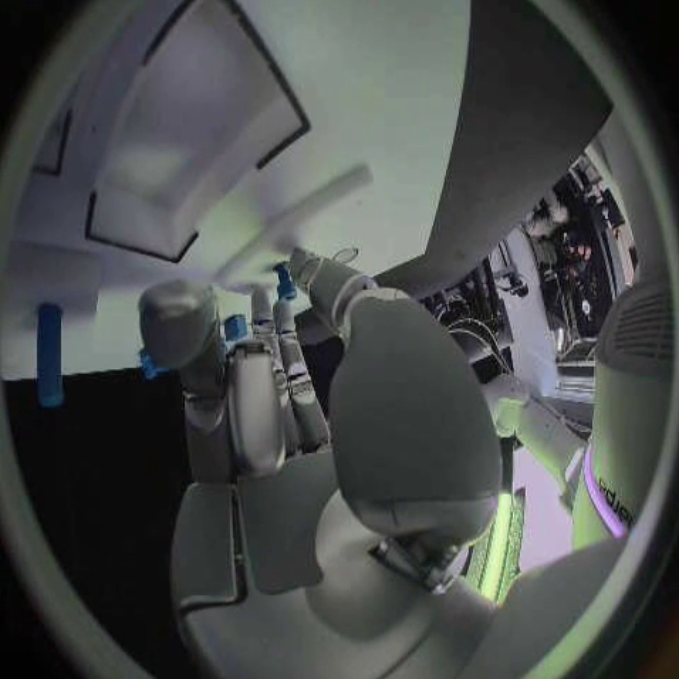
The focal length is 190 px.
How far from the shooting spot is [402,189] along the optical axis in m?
0.10

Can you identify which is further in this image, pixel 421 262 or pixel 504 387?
pixel 504 387

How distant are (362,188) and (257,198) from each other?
0.177ft

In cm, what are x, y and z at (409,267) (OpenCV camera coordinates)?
(10.2, -8.3, 26.3)

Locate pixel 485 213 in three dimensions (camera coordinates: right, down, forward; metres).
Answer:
(0.166, -0.114, 0.164)

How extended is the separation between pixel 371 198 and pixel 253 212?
6.5 cm

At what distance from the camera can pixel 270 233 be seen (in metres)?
0.10

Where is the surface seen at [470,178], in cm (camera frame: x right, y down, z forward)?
(10.0, -9.8, 10.7)

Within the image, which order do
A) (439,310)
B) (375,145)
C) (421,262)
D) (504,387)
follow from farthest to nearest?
1. (439,310)
2. (504,387)
3. (421,262)
4. (375,145)

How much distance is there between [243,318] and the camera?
0.17m

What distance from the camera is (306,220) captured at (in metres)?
0.10

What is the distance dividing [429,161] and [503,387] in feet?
1.60

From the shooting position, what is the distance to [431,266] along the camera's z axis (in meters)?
0.29

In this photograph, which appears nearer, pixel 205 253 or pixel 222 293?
pixel 205 253

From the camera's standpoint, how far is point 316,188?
81 mm

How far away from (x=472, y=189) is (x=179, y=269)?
21.8 centimetres

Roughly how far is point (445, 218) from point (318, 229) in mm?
130

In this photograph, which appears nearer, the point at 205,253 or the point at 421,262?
the point at 205,253

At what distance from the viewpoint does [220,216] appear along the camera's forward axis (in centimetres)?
7.0

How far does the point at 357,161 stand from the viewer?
7.4 centimetres

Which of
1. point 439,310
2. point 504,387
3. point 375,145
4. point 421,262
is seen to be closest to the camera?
point 375,145

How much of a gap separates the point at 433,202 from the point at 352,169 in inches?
3.18

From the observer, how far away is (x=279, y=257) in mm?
118
